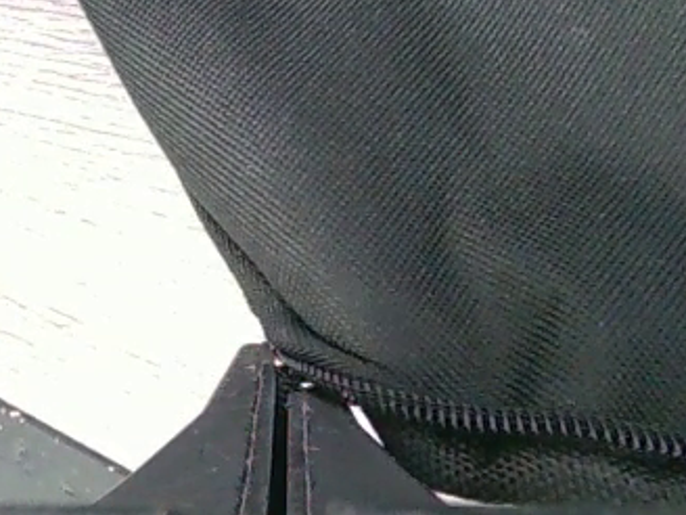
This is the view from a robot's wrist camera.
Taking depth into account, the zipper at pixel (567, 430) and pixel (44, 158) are 200 millimeters apart.
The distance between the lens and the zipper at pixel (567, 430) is 151 millimeters.
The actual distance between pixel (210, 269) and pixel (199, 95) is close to 94 millimeters.
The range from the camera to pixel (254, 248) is 153 millimeters.
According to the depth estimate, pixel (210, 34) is 156 millimeters from the camera.
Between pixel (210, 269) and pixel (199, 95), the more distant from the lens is pixel (210, 269).
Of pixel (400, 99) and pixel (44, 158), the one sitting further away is pixel (44, 158).
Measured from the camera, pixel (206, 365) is 244 millimeters away.
